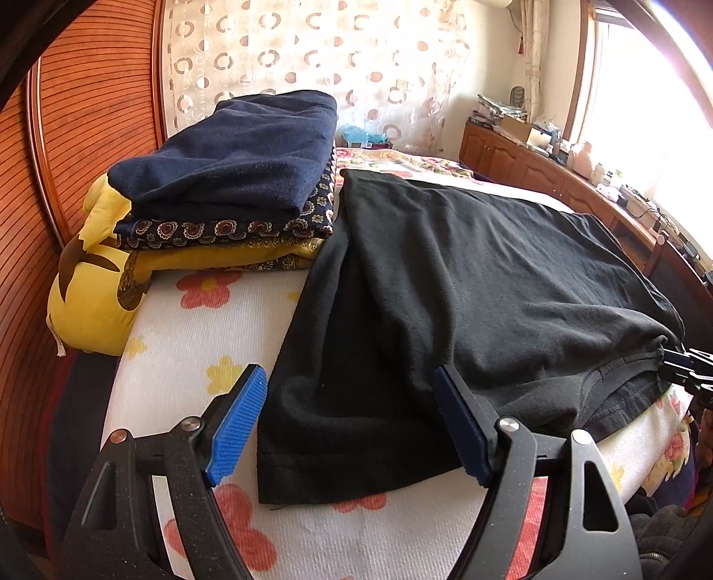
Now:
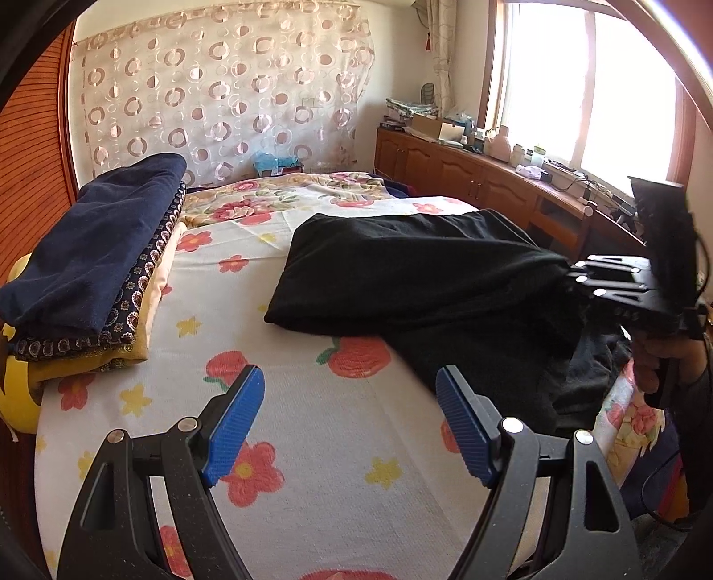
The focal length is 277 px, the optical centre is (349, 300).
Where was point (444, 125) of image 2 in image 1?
[533, 131]
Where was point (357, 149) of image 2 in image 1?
[444, 138]
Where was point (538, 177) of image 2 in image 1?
[615, 200]
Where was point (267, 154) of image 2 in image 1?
[357, 128]
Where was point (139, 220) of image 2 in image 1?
[321, 134]
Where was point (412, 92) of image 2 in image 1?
[502, 92]
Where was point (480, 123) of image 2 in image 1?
[566, 135]
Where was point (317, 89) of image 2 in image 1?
[412, 73]
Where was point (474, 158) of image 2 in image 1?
[558, 168]
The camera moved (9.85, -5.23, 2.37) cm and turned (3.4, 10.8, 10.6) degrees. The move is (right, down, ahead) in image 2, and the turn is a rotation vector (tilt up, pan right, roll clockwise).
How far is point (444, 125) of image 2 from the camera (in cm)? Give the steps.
In image 1: (533, 131)
Lens distortion: too large to triangulate
Depth by eye ≈ 141.0 cm
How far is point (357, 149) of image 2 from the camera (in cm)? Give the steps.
In image 1: (444, 138)
Lens distortion: too large to triangulate
Depth by eye ≈ 198.7 cm
